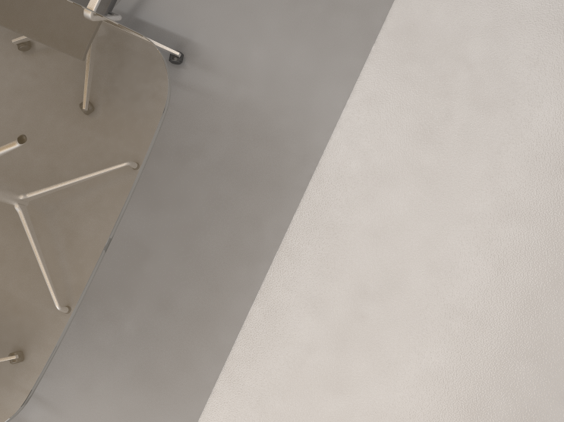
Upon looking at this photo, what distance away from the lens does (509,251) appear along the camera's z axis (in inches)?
101

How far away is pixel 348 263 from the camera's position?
2607 mm

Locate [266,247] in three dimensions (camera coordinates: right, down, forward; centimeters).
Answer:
(-6, 14, 264)

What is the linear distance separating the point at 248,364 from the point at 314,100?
108 centimetres

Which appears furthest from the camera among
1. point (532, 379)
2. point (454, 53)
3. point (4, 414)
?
point (454, 53)

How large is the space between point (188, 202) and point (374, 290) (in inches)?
32.0

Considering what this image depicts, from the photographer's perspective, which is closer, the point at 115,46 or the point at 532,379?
the point at 115,46

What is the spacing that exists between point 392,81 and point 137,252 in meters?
1.22

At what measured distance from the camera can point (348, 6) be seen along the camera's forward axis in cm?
274

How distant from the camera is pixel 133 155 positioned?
1.99m

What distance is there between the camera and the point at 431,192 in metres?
2.61

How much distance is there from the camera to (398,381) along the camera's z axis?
2530mm

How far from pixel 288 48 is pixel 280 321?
3.60 feet

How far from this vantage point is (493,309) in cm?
253

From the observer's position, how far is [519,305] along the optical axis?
252 cm

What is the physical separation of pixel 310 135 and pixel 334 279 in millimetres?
579

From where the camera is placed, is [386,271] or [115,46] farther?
[386,271]

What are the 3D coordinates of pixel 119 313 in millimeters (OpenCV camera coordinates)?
(-652, 411, 2664)

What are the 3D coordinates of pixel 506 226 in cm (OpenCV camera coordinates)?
(84, 6, 257)

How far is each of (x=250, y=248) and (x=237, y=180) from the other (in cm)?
28

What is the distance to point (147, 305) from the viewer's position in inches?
105

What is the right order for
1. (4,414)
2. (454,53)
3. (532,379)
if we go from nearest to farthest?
1. (4,414)
2. (532,379)
3. (454,53)
